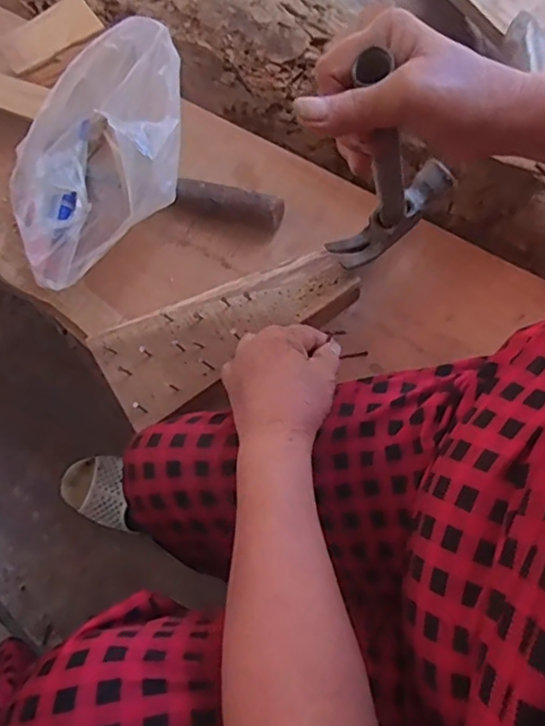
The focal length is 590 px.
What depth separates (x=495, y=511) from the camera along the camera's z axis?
294mm

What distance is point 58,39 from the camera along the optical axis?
0.627m

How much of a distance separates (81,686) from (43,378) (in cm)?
70.1

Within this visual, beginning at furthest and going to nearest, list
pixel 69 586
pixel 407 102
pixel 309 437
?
pixel 69 586 > pixel 309 437 > pixel 407 102

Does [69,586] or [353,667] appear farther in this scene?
[69,586]

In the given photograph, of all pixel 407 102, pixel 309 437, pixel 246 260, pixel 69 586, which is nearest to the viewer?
pixel 407 102

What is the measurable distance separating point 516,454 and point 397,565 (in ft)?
0.427

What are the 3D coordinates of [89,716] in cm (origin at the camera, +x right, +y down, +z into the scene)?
(-9.3, 17.9, 30.6)

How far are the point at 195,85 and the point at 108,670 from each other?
0.597m

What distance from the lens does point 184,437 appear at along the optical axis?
452mm

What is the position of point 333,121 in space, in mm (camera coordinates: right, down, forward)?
(30, -121, 289)

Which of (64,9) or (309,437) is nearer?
(309,437)

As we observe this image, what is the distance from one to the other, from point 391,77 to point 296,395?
19.7 cm

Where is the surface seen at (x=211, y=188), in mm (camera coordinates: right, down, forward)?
(-59, -171, 568)

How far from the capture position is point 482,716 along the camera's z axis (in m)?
0.199

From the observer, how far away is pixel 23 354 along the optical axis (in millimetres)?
952

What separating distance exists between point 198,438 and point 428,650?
21.8 centimetres

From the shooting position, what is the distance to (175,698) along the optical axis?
0.315 meters

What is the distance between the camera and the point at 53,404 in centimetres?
94.3

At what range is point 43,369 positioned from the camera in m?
0.952

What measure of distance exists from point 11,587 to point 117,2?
803 mm

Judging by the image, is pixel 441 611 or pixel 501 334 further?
pixel 501 334

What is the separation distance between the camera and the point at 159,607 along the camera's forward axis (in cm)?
40.6
